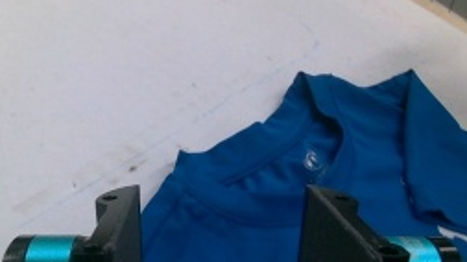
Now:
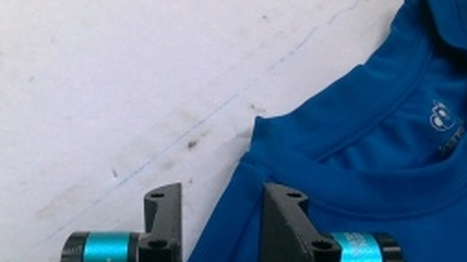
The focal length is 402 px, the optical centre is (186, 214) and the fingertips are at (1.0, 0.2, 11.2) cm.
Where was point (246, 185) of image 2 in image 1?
[167, 195]
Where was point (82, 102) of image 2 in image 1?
[51, 133]
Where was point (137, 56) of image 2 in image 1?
[96, 104]
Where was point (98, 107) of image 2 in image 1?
[64, 138]
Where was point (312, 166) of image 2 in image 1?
[219, 187]
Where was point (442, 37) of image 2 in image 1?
[318, 108]
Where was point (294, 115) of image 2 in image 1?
[208, 153]
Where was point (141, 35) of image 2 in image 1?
[100, 90]
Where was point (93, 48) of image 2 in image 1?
[62, 96]
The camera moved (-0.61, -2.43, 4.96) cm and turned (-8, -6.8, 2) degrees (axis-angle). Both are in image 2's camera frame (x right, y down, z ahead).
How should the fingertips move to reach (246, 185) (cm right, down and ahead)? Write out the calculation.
Same point in image 1: (167, 195)
Lens distortion: small
Corrected for the turn = (167, 195) rotated by (8, 6.8, -2) degrees = (213, 138)
Disparity in y = 138 - 185 = -47 px
Pixels from centre = 138 - 214 = -76 px
Depth = (focal length * move down - pixels from centre * move ahead) / disparity = (402 * (-2.43) - (-76) * 4.96) / (-47) = (-976.86 - (-376.96)) / (-47) = -599.9 / (-47) = 12.8 cm
Right of the camera = (x - centre x) * depth / focal length = (246 - 186) * 12.8 / 402 = 1.9 cm
Down from the camera = (y - centre y) * depth / focal length = (185 - 214) * 12.8 / 402 = -0.9 cm
From the fingertips = (right, down, depth) - fingertips = (1.9, -0.9, 12.8) - (1.0, 0.2, 11.2) = (0.9, -1.1, 1.6) cm
Would the fingertips close on that exact spot? no
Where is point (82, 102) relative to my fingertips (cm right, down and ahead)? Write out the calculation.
Same point in image 1: (51, 133)
Lens distortion: small
Corrected for the turn = (51, 133) rotated by (8, 6.8, -2) degrees = (95, 80)
Disparity in y = 80 - 102 = -22 px
Pixels from centre = 80 - 214 = -134 px
Depth = (focal length * move down - pixels from centre * move ahead) / disparity = (402 * (-2.43) - (-134) * 4.96) / (-22) = (-976.86 - (-664.64)) / (-22) = -312.22 / (-22) = 14.2 cm
Right of the camera = (x - centre x) * depth / focal length = (82 - 186) * 14.2 / 402 = -3.7 cm
Down from the camera = (y - centre y) * depth / focal length = (102 - 214) * 14.2 / 402 = -4.0 cm
From the fingertips = (right, down, depth) - fingertips = (-3.7, -4.0, 14.2) - (1.0, 0.2, 11.2) = (-4.7, -4.2, 3.0) cm
Would the fingertips close on that exact spot? no
